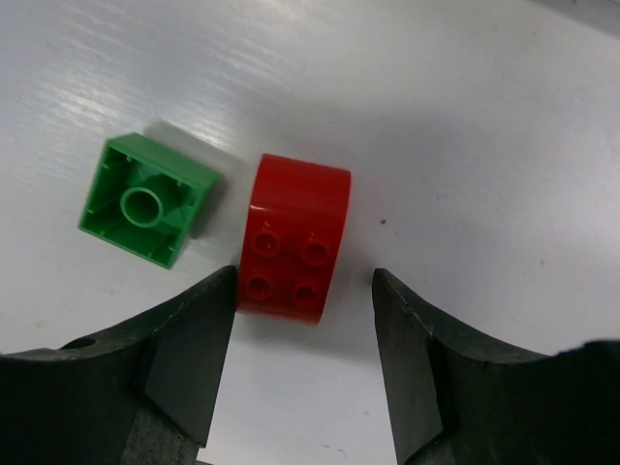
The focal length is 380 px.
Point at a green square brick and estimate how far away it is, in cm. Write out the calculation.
Pixel: (149, 191)
Endpoints: (121, 247), (167, 149)
Span in the image = √((167 - 121)² + (247 - 149)²) = 108 px
Actual span ≈ 3.5 cm
Depth = focal length × actual span / span in the image = 380 × 3.5 / 108 = 12.3 cm
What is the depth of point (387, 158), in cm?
13.3
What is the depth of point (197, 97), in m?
0.126
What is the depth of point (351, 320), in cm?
15.9
